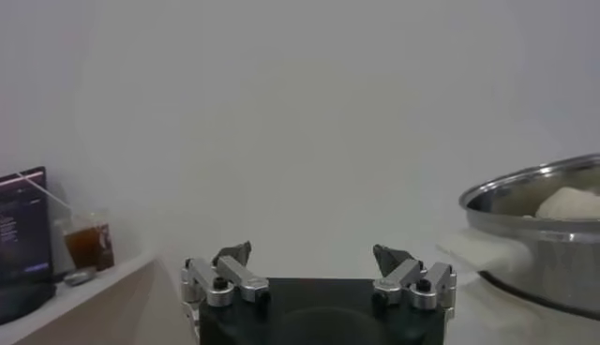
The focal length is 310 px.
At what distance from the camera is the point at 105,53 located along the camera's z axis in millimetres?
677

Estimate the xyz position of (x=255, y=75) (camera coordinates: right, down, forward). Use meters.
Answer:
(-0.099, -0.210, 0.660)

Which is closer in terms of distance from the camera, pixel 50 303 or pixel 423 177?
pixel 50 303

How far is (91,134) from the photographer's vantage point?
0.69 meters

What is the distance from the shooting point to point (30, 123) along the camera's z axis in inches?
27.40

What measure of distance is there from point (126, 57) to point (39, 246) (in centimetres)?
44.5

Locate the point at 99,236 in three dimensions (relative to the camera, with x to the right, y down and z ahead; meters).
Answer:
(-0.402, 0.125, 0.610)

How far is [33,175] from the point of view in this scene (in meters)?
0.68

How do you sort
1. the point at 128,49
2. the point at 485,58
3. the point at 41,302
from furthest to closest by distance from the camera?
the point at 128,49, the point at 485,58, the point at 41,302

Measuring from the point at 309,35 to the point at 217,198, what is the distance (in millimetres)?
403

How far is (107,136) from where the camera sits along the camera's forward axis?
2.258ft

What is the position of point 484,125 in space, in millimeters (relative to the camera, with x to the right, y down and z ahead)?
(378, -100, 632)

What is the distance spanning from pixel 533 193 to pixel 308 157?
0.40 meters

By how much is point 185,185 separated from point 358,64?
457mm

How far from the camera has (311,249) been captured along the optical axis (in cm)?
67.4

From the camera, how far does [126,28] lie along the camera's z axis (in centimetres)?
67.1

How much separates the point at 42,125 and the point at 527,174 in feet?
3.10

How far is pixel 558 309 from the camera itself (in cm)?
24.4

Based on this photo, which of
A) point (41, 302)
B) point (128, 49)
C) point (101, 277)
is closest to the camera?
point (41, 302)

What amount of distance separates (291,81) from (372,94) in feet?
0.57

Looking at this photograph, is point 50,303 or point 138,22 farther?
point 138,22

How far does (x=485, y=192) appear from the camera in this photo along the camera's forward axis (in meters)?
0.41

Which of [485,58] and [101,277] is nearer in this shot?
[101,277]
